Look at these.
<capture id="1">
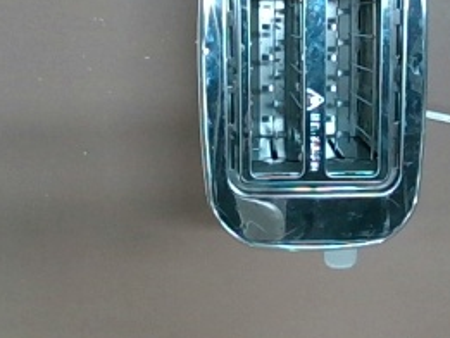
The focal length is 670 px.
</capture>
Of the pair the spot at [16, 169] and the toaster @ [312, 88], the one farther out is the spot at [16, 169].
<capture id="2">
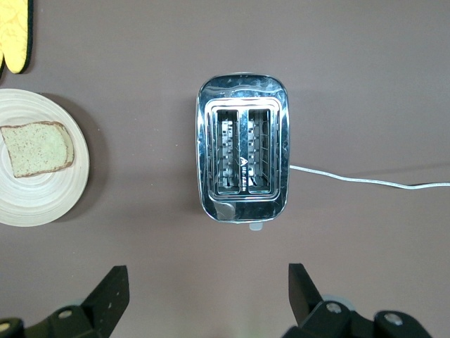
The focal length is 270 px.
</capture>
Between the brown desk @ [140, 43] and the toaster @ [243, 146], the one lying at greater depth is the brown desk.
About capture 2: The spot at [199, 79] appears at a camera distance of 60.7 centimeters.
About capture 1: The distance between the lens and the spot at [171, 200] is 65.8 centimeters.
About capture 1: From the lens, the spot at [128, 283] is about 67.8 centimeters away.
